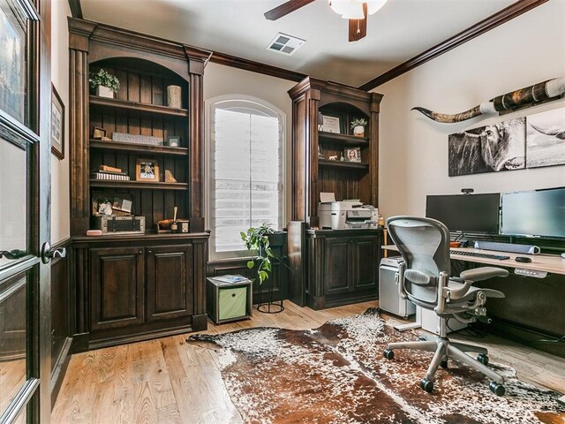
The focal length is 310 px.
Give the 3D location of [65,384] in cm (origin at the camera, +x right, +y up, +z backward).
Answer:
(-141, -112, -202)

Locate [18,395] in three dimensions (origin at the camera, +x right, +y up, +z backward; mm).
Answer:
(-709, -493, -834)

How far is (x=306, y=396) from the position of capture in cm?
189

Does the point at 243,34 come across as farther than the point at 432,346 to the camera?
Yes

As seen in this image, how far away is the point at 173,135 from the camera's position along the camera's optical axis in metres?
3.30

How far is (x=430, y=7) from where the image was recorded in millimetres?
2801

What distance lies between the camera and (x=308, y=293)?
373 cm

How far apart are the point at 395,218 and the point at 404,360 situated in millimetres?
1080

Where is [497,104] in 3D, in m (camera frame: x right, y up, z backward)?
(1.97, 0.98, -2.84)

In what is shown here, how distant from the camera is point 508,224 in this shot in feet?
8.69

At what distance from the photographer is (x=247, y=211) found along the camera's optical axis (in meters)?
3.82

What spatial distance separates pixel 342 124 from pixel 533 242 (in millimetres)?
2653

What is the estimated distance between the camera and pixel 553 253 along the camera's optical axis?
2465 mm

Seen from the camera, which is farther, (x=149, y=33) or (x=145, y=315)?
(x=149, y=33)

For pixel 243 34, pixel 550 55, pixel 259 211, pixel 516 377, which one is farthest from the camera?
pixel 259 211

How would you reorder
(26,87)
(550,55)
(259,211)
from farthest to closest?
(259,211) → (550,55) → (26,87)

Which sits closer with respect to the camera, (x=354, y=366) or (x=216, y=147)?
(x=354, y=366)

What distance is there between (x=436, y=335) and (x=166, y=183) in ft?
9.42

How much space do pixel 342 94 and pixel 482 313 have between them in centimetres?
295

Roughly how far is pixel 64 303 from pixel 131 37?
90.8 inches

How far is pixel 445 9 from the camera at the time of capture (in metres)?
2.83

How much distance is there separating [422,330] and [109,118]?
12.0 ft

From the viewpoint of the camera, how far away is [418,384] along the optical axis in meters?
2.00
